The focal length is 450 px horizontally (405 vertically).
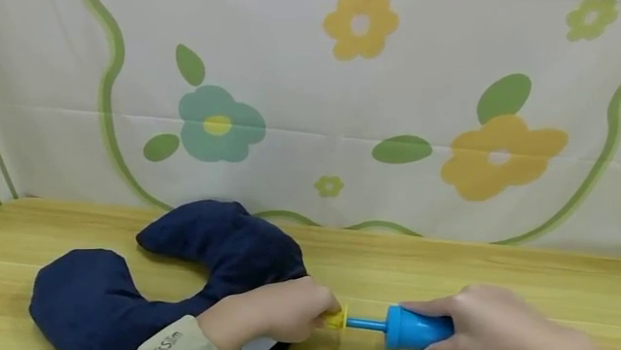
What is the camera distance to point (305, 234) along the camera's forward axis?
697mm

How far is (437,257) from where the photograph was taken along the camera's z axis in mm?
685

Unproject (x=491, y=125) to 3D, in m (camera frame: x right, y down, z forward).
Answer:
(0.228, -0.067, 0.602)

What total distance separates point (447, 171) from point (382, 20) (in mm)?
241

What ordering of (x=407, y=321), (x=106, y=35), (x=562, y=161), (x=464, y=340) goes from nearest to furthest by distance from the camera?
(x=464, y=340) < (x=407, y=321) < (x=106, y=35) < (x=562, y=161)

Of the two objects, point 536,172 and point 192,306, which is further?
point 536,172

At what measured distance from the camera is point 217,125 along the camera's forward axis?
0.622 metres

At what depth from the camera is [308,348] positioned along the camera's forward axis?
0.513 m

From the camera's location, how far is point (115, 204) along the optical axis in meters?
0.700

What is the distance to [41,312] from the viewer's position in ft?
1.476

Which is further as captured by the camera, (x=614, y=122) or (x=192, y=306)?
(x=614, y=122)

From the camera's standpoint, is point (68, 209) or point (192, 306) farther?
point (68, 209)

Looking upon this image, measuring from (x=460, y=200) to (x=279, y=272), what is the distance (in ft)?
0.990

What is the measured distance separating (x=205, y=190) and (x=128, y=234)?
0.439ft

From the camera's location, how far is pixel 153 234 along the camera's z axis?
59.9 cm

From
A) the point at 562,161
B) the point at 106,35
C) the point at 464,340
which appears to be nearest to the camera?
the point at 464,340

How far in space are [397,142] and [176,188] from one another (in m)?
0.334

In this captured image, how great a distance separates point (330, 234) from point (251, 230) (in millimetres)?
181

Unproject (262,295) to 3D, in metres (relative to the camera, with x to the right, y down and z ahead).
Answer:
(-0.043, 0.119, 0.392)

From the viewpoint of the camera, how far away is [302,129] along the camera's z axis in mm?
617

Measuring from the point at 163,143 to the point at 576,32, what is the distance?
51.9cm

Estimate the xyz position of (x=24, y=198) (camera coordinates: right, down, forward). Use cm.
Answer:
(-46.1, 3.9, 70.0)

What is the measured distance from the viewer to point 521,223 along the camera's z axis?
68.7cm
